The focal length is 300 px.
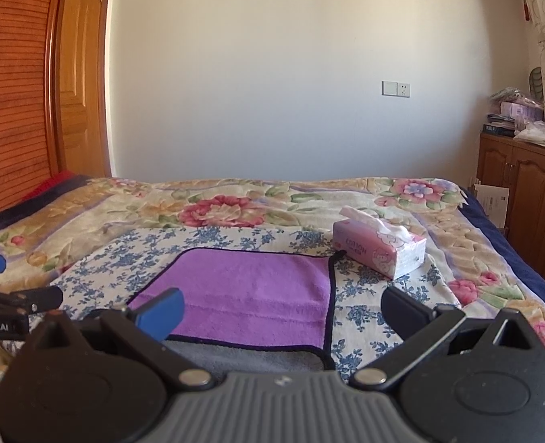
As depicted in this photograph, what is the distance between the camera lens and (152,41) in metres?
1.593

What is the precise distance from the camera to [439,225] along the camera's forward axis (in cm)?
69.2

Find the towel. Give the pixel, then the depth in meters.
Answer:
(250, 294), 0.419 meters

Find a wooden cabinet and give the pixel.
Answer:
(544, 193)

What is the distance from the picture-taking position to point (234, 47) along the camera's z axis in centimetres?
155.8

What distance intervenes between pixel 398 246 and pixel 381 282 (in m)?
0.062

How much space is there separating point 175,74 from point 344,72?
1042 mm

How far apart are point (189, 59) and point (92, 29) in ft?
2.627

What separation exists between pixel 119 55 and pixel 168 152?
0.825 meters

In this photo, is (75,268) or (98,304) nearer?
(98,304)

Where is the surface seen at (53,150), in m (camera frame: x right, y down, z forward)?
(-0.842, -0.269, 0.893)

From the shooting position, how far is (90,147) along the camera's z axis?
1.700m

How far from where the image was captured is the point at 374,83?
1511mm

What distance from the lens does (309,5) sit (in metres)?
1.393

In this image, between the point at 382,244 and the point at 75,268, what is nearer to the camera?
the point at 382,244

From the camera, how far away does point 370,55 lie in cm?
145.3

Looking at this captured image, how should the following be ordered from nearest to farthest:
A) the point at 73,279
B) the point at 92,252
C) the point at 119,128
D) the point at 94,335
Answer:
the point at 94,335
the point at 73,279
the point at 92,252
the point at 119,128

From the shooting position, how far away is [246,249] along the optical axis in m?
0.574

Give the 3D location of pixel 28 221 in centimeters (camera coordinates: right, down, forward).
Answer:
(-71.9, 0.3, 65.8)
